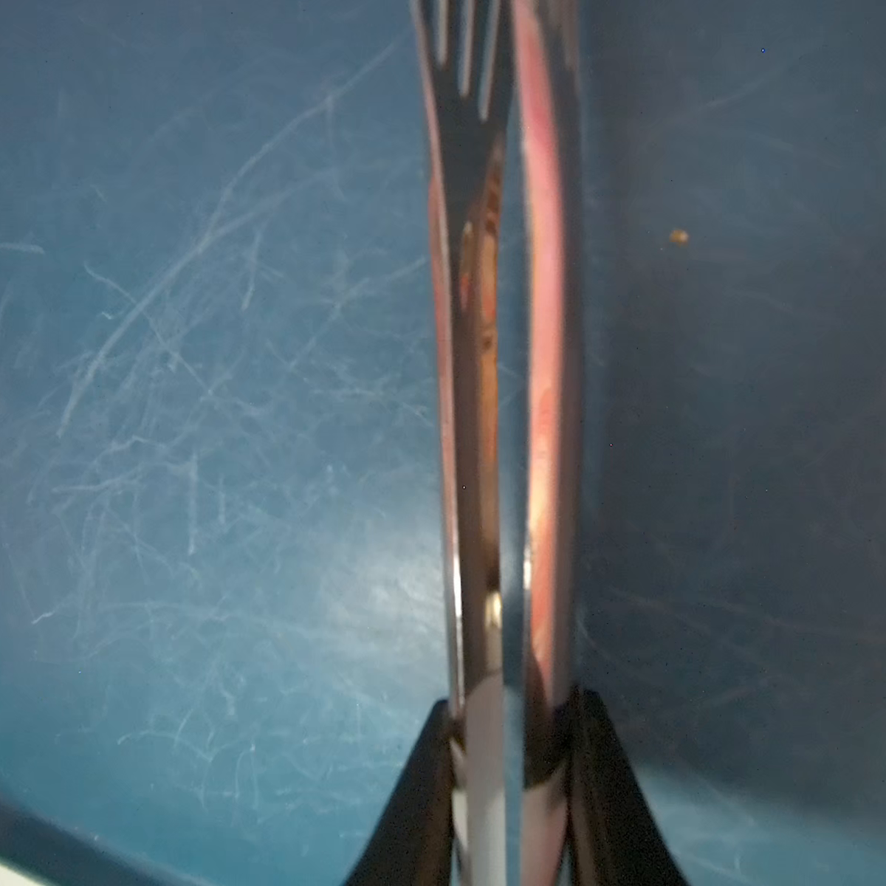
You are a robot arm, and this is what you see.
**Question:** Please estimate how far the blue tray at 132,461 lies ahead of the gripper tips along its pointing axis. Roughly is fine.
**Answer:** 2 in

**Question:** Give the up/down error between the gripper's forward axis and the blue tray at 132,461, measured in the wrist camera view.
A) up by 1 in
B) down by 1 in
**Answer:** A)

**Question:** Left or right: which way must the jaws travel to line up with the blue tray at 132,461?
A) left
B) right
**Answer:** A)

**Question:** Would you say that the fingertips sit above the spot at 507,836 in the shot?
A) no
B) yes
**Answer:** B)

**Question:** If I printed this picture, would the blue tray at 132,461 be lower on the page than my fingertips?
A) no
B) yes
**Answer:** A)

